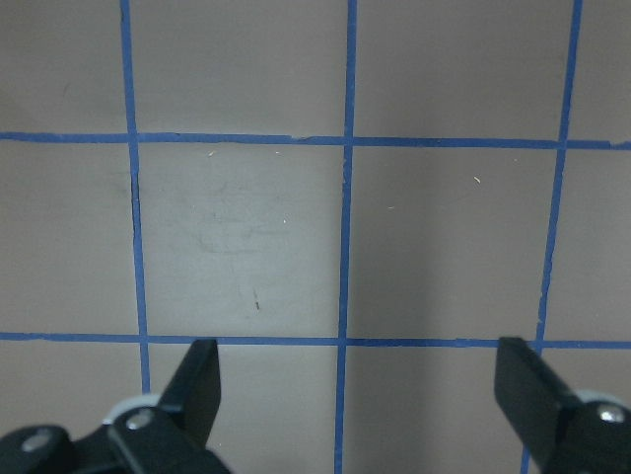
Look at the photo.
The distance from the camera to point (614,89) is 50 cm.
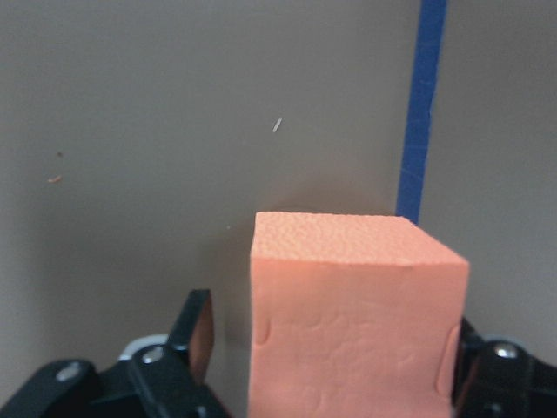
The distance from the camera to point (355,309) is 11 cm.
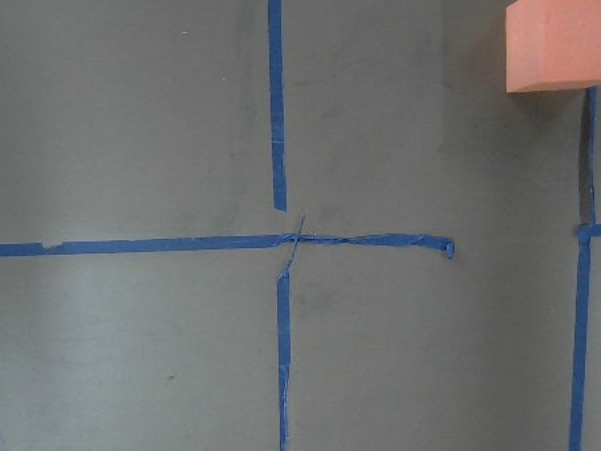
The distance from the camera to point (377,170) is 48 cm.
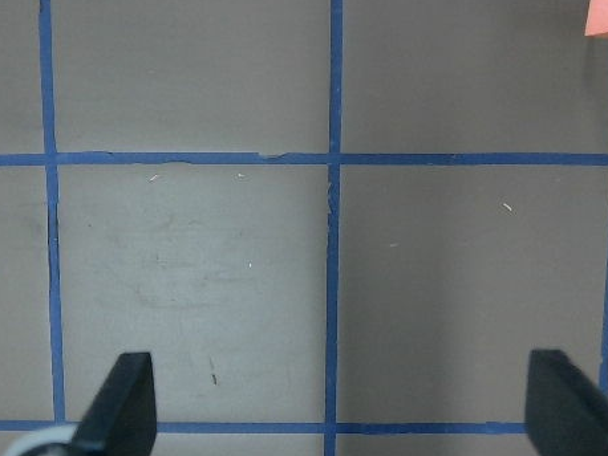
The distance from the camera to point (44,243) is 52 cm.
